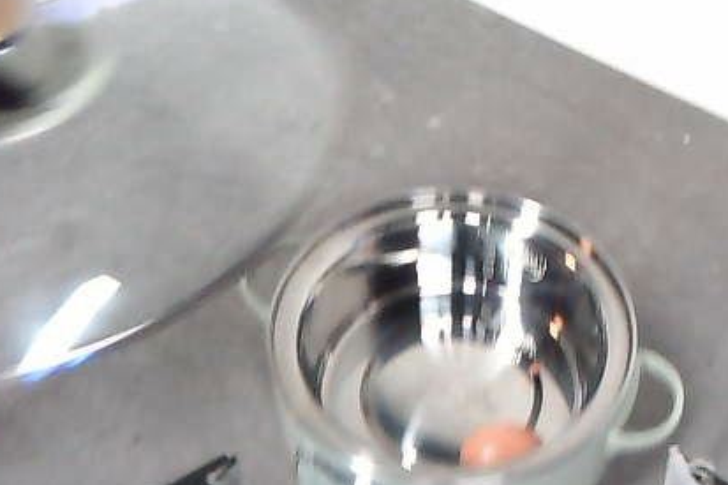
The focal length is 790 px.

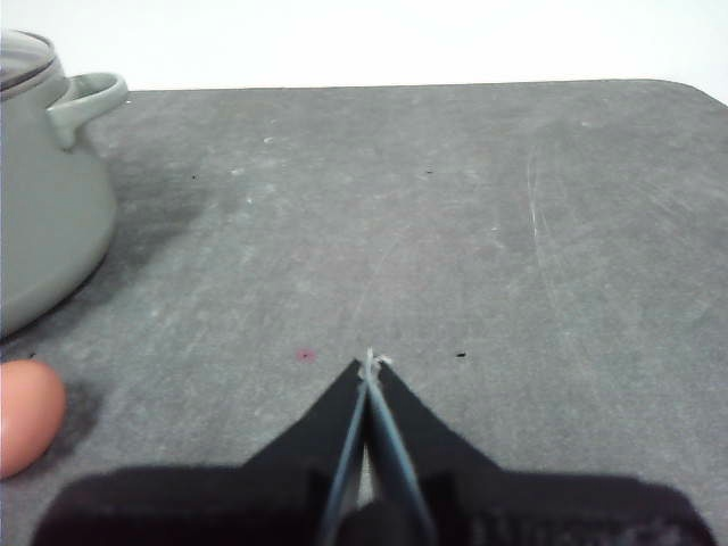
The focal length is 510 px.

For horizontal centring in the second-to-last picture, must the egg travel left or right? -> Left
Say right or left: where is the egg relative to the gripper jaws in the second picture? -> Left
